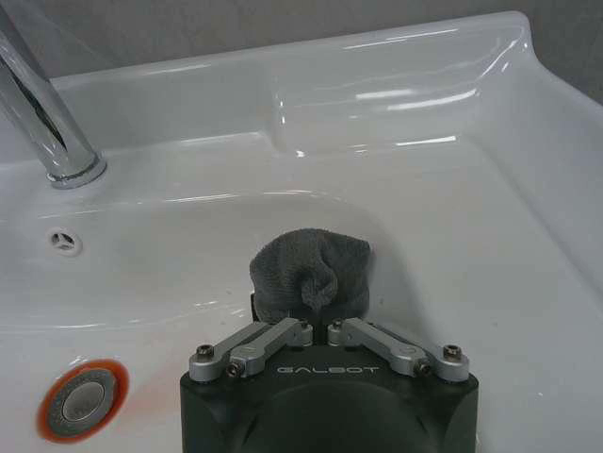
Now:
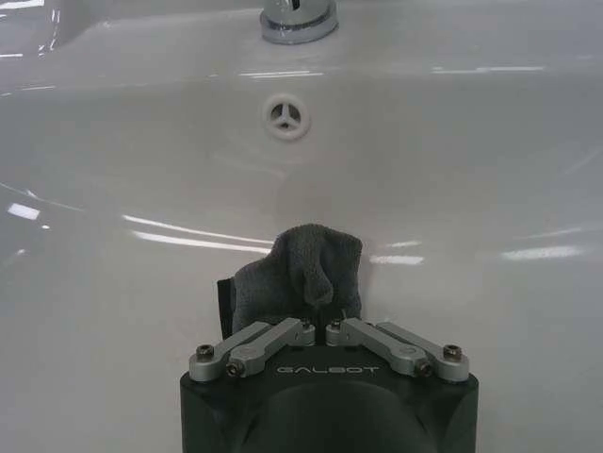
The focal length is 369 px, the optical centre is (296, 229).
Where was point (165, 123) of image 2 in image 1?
out of view
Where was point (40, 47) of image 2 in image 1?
out of view
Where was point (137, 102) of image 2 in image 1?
out of view
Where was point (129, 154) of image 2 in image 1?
out of view
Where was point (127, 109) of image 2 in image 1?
out of view
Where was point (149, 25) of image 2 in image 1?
out of view
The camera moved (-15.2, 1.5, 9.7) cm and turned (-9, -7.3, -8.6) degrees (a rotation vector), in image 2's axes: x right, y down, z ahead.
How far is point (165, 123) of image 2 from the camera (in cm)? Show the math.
In image 1: out of view, so can't triangulate
Depth: about 25.3 cm
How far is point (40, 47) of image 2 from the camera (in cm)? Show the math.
In image 1: out of view, so can't triangulate
Depth: about 27.8 cm
